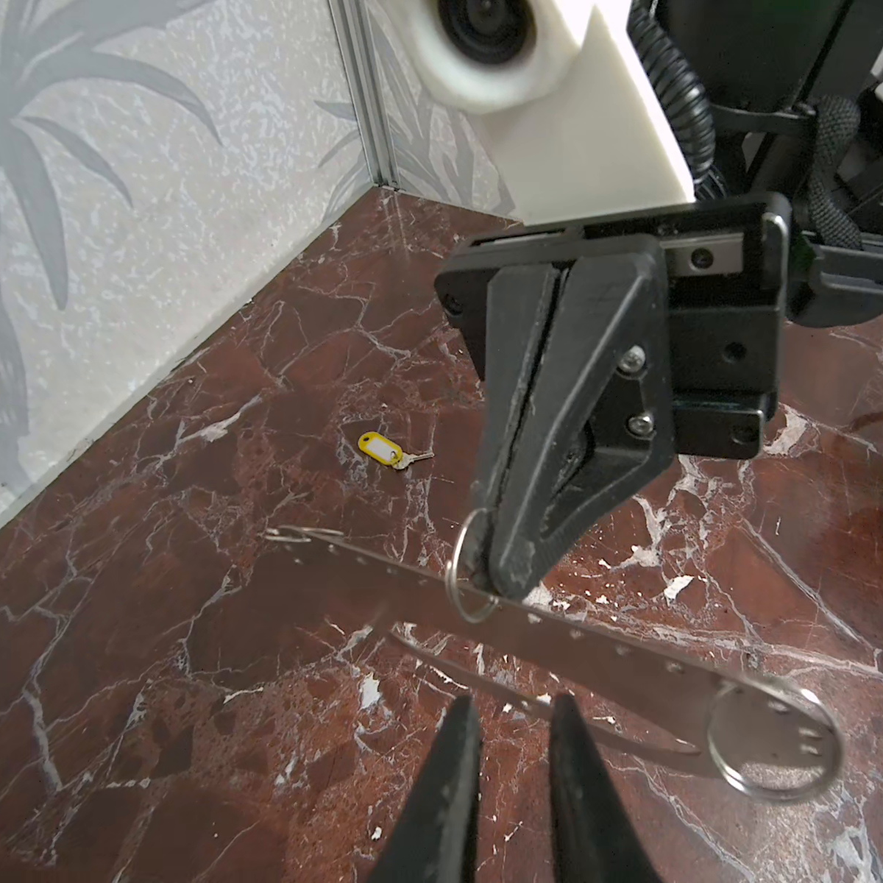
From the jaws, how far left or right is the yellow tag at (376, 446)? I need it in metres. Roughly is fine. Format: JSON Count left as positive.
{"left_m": 0.13}

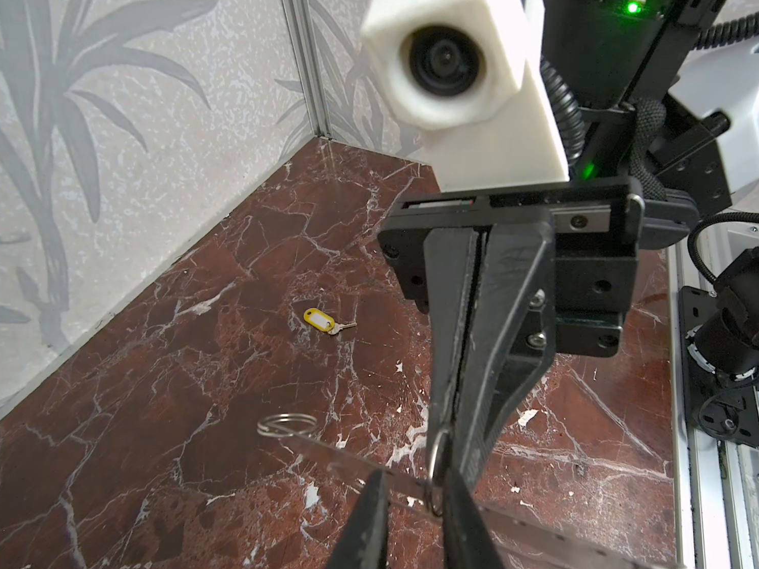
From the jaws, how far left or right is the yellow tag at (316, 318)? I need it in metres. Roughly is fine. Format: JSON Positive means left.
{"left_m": 0.13}

